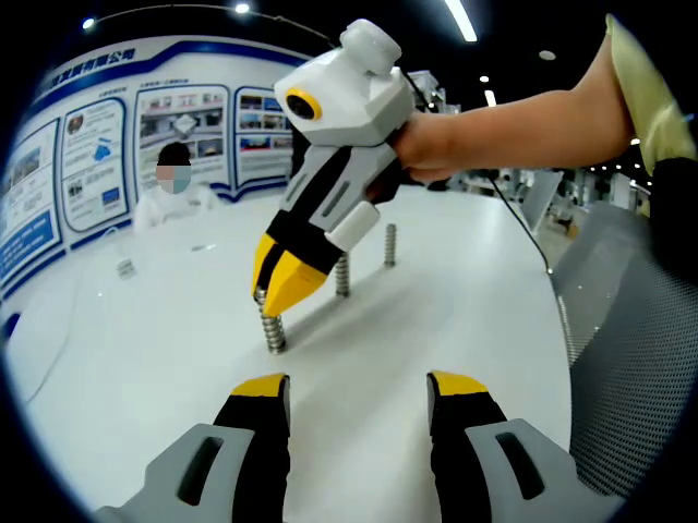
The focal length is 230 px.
**Question:** Which is the closer of the two, pixel (240, 113) or the spring located at (272, 329)?
**Answer:** spring located at (272, 329)

**Question:** Which is the closer of the two, pixel (206, 352) or pixel (217, 230)?
**Answer:** pixel (206, 352)

**Question:** Which is the closer of the two, pixel (202, 120) or pixel (525, 275)?
**Answer:** pixel (525, 275)

**Question:** Which is the closer of the two, pixel (405, 250) or pixel (440, 339)?
**Answer:** pixel (440, 339)

**Question:** How far off is the spring located at (272, 329) from pixel (206, 352)? (in millimeters) Digits only.
**Answer:** 74

**Question:** In three-dimensional space, how far apart are pixel (440, 339) and pixel (240, 113)? (in millimeters) Digits only.
**Answer:** 2532

